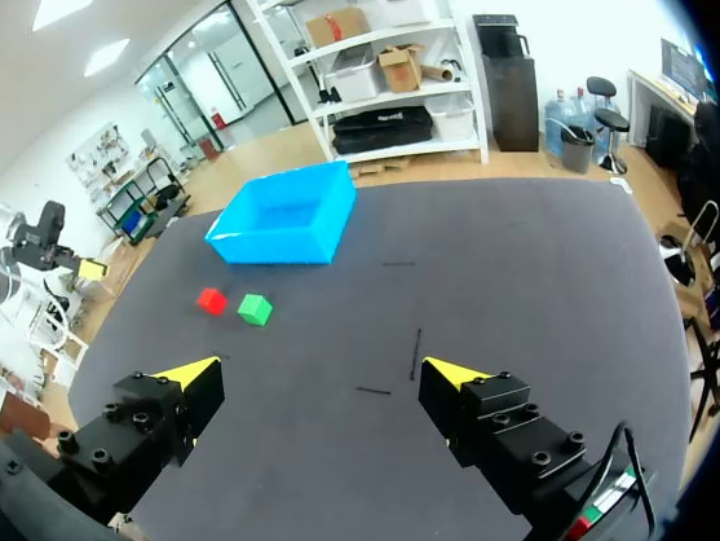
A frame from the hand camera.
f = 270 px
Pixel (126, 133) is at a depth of 2.79 m.
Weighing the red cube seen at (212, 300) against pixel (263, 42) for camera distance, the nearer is the red cube seen at (212, 300).
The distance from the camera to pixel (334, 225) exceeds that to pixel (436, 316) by 0.10 m.
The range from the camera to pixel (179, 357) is 0.35 m.
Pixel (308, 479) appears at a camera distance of 0.21 m.
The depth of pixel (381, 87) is 1.45 m.
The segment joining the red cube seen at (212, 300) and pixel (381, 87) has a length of 1.66 m.
